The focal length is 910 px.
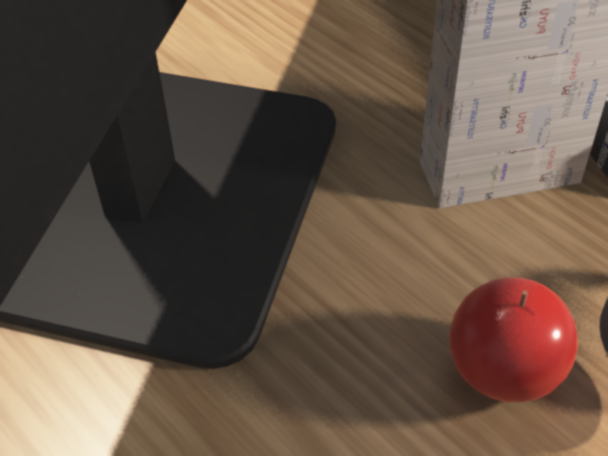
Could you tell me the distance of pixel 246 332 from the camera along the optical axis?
489mm

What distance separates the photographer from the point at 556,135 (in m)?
0.531

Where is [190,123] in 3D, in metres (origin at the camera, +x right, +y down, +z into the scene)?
(-0.075, -0.069, 0.600)

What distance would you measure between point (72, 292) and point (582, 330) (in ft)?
0.933

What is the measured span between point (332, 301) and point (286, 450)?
96 millimetres

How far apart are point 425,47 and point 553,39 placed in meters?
0.196

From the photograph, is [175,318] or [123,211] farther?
[123,211]

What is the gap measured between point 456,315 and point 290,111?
0.211 metres

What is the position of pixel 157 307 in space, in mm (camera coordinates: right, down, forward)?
(-81, 44, 501)

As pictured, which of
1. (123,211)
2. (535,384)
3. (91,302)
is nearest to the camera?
(535,384)

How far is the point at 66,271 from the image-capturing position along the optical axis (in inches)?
20.46

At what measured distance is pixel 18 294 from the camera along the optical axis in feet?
1.670

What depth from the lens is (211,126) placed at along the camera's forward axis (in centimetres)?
59.7

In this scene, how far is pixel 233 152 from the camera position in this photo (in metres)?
0.581

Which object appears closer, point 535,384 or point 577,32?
point 535,384

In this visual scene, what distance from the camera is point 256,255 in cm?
52.5

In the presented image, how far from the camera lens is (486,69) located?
48.1 centimetres

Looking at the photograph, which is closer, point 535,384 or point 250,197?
point 535,384

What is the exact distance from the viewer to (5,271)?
37.5 cm

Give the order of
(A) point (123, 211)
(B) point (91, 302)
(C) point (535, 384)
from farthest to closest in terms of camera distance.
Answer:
(A) point (123, 211) → (B) point (91, 302) → (C) point (535, 384)

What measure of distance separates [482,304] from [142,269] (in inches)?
7.69

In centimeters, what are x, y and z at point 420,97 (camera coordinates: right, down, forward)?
(8.1, -9.1, 62.8)

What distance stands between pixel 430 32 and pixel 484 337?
311 mm
